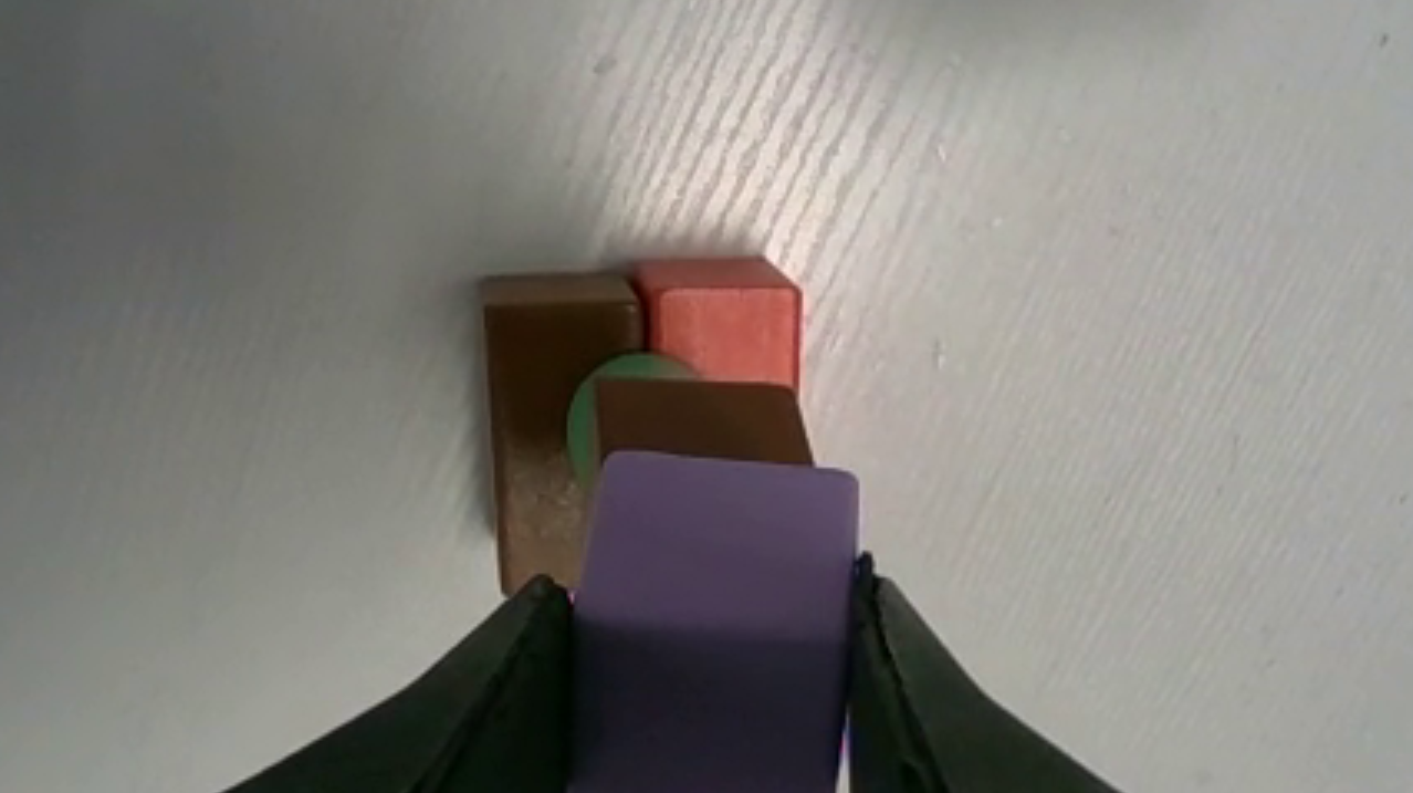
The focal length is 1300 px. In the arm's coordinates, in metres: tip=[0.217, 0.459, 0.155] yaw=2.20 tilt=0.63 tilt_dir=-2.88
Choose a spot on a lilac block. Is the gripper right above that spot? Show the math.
Lilac block: pixel (711, 671)
Going straight down, the gripper lands at: (712, 599)
Gap right in the picture ≈ -0.003 m
Gap up in the picture ≈ -0.003 m
Picture right, in the arm's axes = (cos(yaw), sin(yaw)) = (cos(2.20), sin(2.20)) = (-0.589, 0.808)
Picture up, in the arm's axes = (-sin(yaw), cos(yaw)) = (-0.808, -0.589)
Move = gap right * picture right + gap up * picture up = -0.003 * (-0.589, 0.808) + (-0.003) * (-0.808, -0.589) = (0.004, -0.001) m
Target = tip + move = (0.217, 0.459) + (0.004, -0.001) = (0.221, 0.458) m
Distance to move = sqrt(0.004^2 + (-0.001)^2) = 0.004 m
Lined up (within 0.02 m)? 0.004 < 0.02, so yes
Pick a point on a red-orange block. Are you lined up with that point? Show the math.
Red-orange block: pixel (721, 323)
Going straight down, the gripper lands at: (712, 599)
Gap right in the picture ≈ 0.025 m
Gap up in the picture ≈ 0.009 m
Picture right, in the arm's axes = (cos(yaw), sin(yaw)) = (cos(2.20), sin(2.20)) = (-0.589, 0.808)
Picture up, in the arm's axes = (-sin(yaw), cos(yaw)) = (-0.808, -0.589)
Move = gap right * picture right + gap up * picture up = 0.025 * (-0.589, 0.808) + 0.009 * (-0.808, -0.589) = (-0.022, 0.015) m
Target = tip + move = (0.217, 0.459) + (-0.022, 0.015) = (0.195, 0.474) m
Distance to move = sqrt((-0.022)^2 + 0.015^2) = 0.027 m
Lined up (within 0.02 m)? 0.027 >= 0.02, so no
